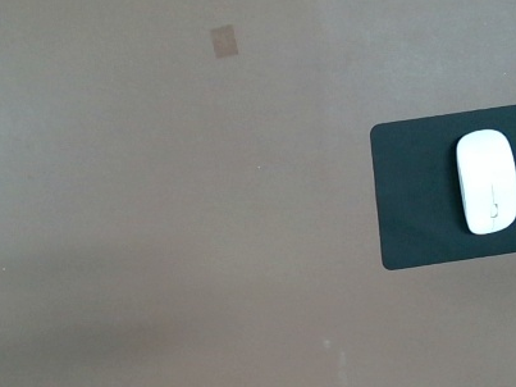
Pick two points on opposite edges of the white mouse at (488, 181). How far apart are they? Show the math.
True size ≈ 11.1 cm
Edge pixels: (481, 129), (495, 231)
Size in pixels = √((495 − 481)² + (231 − 129)²) = 103 px
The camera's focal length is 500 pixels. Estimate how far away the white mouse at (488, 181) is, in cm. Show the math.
Distance from the camera = focal length × true size ÷ size in pixels = 500 × 11.1 ÷ 103 = 53.9 cm
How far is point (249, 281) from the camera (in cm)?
56.3
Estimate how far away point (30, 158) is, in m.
0.527
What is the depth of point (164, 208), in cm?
54.2
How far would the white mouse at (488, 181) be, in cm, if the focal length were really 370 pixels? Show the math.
Distance from the camera = focal length × true size ÷ size in pixels = 370 × 11.1 ÷ 103 = 39.9 cm
